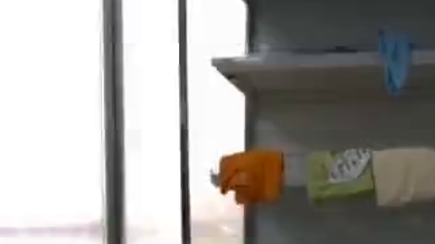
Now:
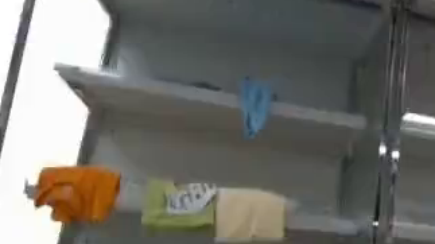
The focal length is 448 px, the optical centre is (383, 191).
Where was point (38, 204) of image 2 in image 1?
[224, 190]
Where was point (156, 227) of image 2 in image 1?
[322, 198]
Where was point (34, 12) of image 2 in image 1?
[187, 14]
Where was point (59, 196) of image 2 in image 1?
[238, 181]
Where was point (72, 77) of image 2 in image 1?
[226, 69]
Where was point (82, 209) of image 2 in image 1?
[258, 190]
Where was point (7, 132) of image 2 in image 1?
[188, 132]
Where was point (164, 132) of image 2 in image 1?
[313, 103]
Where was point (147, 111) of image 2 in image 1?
[294, 86]
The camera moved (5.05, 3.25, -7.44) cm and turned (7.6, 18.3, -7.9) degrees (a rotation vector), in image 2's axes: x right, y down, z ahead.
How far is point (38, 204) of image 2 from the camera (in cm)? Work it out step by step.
Same point in image 1: (224, 190)
Lens distortion: too large to triangulate
Depth by eye ≈ 113.2 cm
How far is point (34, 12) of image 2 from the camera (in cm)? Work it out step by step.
Same point in image 1: (187, 14)
Lens distortion: too large to triangulate
Depth by eye ≈ 109.5 cm
